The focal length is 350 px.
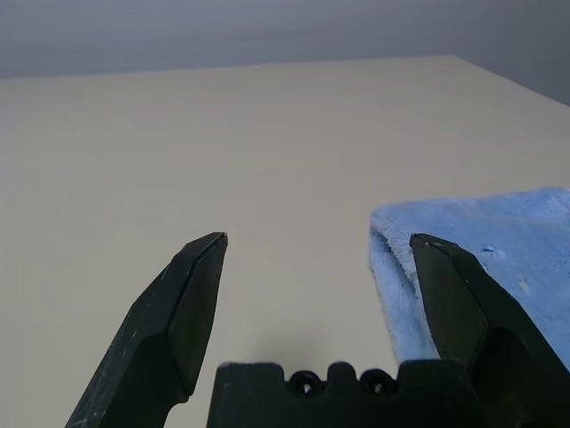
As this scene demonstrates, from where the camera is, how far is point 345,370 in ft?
0.205

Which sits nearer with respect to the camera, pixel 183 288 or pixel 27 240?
pixel 183 288

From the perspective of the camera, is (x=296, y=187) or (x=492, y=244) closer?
(x=492, y=244)

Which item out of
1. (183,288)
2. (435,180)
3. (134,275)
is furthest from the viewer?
(435,180)

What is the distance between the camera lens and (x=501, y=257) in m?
0.158

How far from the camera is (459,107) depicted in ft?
1.673

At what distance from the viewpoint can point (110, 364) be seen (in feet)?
0.220

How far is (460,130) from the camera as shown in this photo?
1.406ft

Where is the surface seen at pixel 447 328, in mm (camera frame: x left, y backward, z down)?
(-46, -96, 31)

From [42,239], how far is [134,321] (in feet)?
0.803

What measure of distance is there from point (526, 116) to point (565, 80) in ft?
1.677

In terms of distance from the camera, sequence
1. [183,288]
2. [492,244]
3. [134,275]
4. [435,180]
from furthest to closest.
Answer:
[435,180], [134,275], [492,244], [183,288]

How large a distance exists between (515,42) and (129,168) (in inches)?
33.18

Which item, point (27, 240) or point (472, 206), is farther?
point (27, 240)

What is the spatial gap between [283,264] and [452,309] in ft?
0.464

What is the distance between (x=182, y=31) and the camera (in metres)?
0.694

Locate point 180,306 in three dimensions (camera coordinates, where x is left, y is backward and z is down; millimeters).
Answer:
(24, -82, 22)

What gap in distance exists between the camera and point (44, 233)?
276 millimetres

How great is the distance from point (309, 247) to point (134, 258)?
0.122 meters

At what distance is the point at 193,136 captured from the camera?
0.452 m

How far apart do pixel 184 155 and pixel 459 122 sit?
352 mm

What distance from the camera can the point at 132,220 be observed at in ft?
0.936

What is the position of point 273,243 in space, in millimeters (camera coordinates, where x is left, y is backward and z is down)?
(5, -248, 21)
